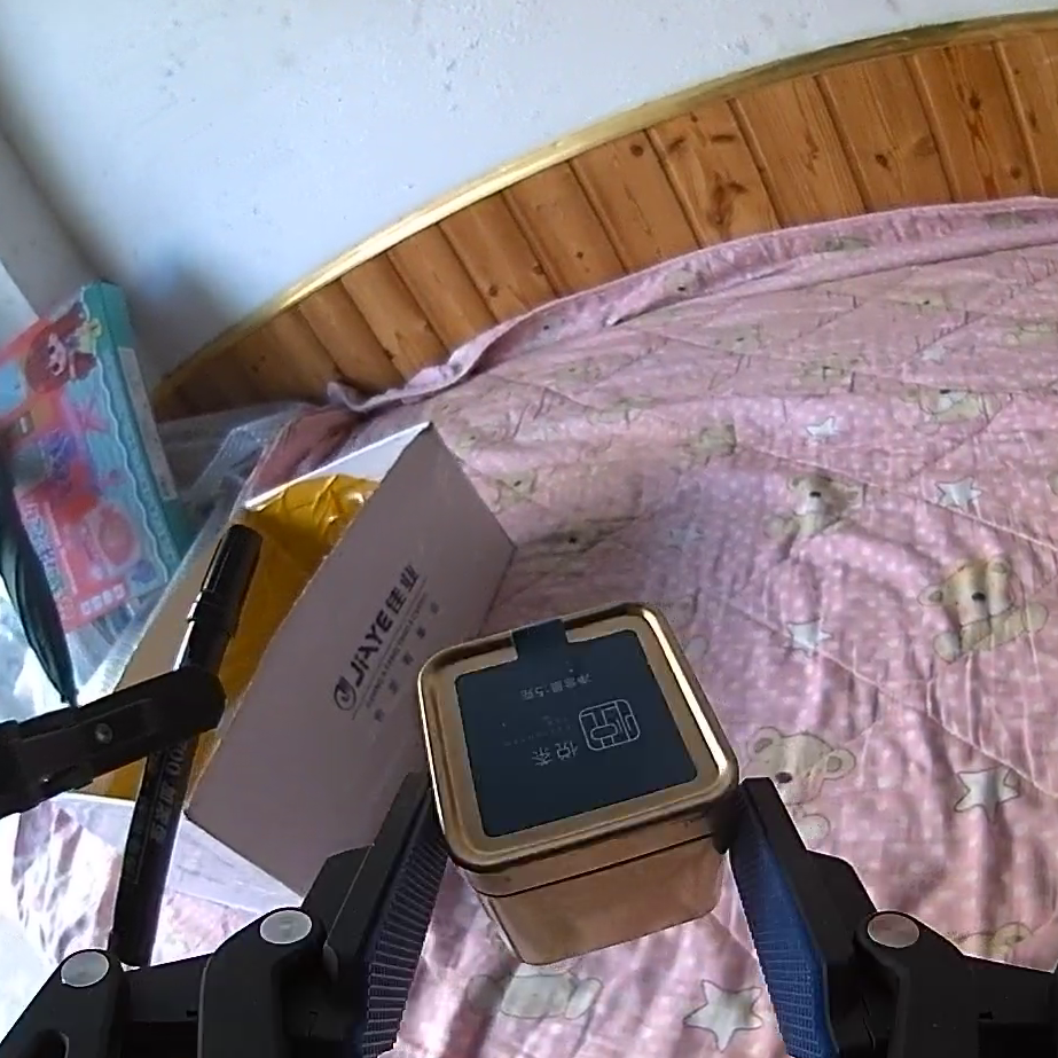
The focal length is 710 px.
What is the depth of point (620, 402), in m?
0.623
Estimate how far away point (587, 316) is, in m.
0.757
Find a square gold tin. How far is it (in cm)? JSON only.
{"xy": [588, 849], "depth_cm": 10.2}
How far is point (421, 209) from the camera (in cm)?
72.8
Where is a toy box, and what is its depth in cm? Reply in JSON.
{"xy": [65, 394], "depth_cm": 81.5}
